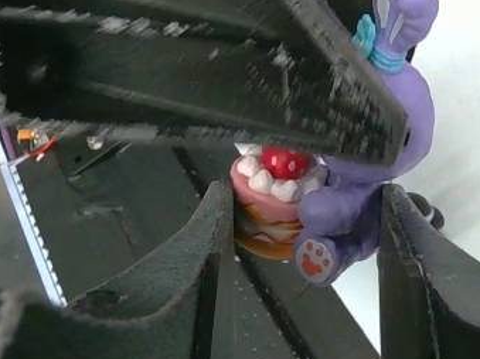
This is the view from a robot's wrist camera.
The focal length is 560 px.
[request] Could you tell me how far to the left or right the purple plastic bunny at pixel (339, 214) is from the fingers?
[reply] 0.6 cm to the right.
